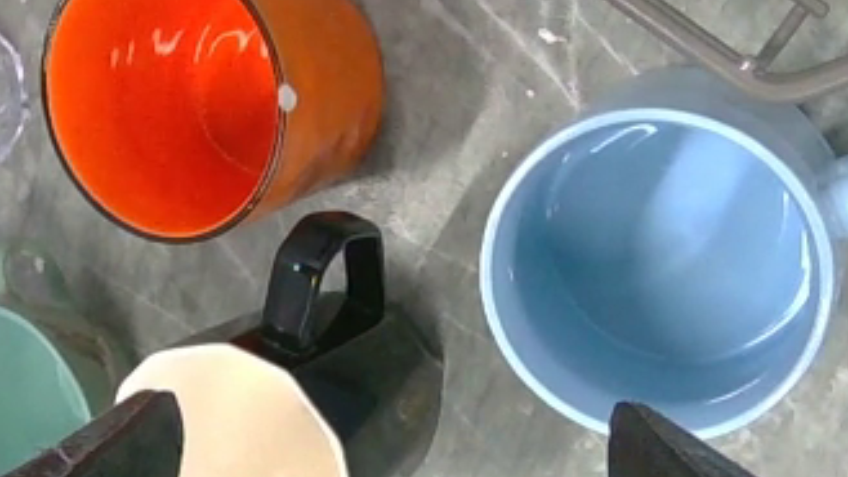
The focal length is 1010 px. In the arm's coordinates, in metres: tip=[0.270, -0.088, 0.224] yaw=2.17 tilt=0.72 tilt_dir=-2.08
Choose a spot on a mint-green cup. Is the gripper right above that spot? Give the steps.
Mint-green cup: pixel (21, 372)
Going straight down, the gripper lands at: (637, 209)
Offset right in the image ≈ -0.259 m
Offset up in the image ≈ -0.085 m
Image right, in the arm's axes = (cos(yaw), sin(yaw)) = (cos(2.17), sin(2.17)) = (-0.564, 0.826)
Image up, in the arm's axes = (-sin(yaw), cos(yaw)) = (-0.826, -0.564)
Move = offset right × image right + offset up × image up = -0.259 × (-0.564, 0.826) + (-0.085) × (-0.826, -0.564) = (0.216, -0.166) m
Target = tip + move = (0.270, -0.088) + (0.216, -0.166) = (0.486, -0.254) m
Length of the move = √(0.216² + (-0.166)²) = 0.272 m
Lined up (within 0.02 m)? 0.272 ≥ 0.02, so no
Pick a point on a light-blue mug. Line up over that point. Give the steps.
Light-blue mug: pixel (663, 243)
Going straight down, the gripper lands at: (637, 209)
Offset right in the image ≈ 0.008 m
Offset up in the image ≈ -0.011 m
Image right, in the arm's axes = (cos(yaw), sin(yaw)) = (cos(2.17), sin(2.17)) = (-0.564, 0.826)
Image up, in the arm's axes = (-sin(yaw), cos(yaw)) = (-0.826, -0.564)
Move = offset right × image right + offset up × image up = 0.008 × (-0.564, 0.826) + (-0.011) × (-0.826, -0.564) = (0.005, 0.013) m
Target = tip + move = (0.270, -0.088) + (0.005, 0.013) = (0.275, -0.075) m
Length of the move = √(0.005² + 0.013²) = 0.014 m
Already lined up (within 0.02 m)? 0.014 < 0.02, so yes
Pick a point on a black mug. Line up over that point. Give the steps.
Black mug: pixel (313, 398)
Going straight down, the gripper lands at: (637, 209)
Offset right in the image ≈ -0.071 m
Offset up in the image ≈ -0.042 m
Image right, in the arm's axes = (cos(yaw), sin(yaw)) = (cos(2.17), sin(2.17)) = (-0.564, 0.826)
Image up, in the arm's axes = (-sin(yaw), cos(yaw)) = (-0.826, -0.564)
Move = offset right × image right + offset up × image up = -0.071 × (-0.564, 0.826) + (-0.042) × (-0.826, -0.564) = (0.075, -0.035) m
Target = tip + move = (0.270, -0.088) + (0.075, -0.035) = (0.345, -0.123) m
Length of the move = √(0.075² + (-0.035)²) = 0.083 m
Already lined up (within 0.02 m)? 0.083 ≥ 0.02, so no
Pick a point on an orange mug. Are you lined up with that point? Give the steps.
Orange mug: pixel (215, 88)
Going straight down, the gripper lands at: (637, 209)
Offset right in the image ≈ -0.160 m
Offset up in the image ≈ 0.038 m
Image right, in the arm's axes = (cos(yaw), sin(yaw)) = (cos(2.17), sin(2.17)) = (-0.564, 0.826)
Image up, in the arm's axes = (-sin(yaw), cos(yaw)) = (-0.826, -0.564)
Move = offset right × image right + offset up × image up = -0.160 × (-0.564, 0.826) + 0.038 × (-0.826, -0.564) = (0.059, -0.154) m
Target = tip + move = (0.270, -0.088) + (0.059, -0.154) = (0.329, -0.242) m
Length of the move = √(0.059² + (-0.154)²) = 0.165 m
Lined up (within 0.02 m)? 0.165 ≥ 0.02, so no
